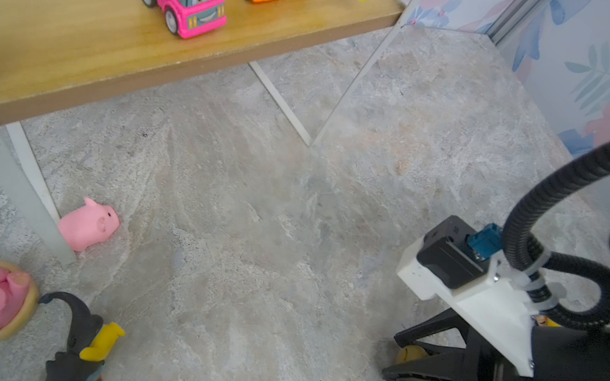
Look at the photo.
depth of pixel <329, 72>	48cm
depth of the pink pig at <89, 228>	22cm
depth of pixel <419, 171>	45cm
depth of pixel <34, 310>	19cm
depth of pixel <32, 92>	11cm
depth of pixel <389, 283>	34cm
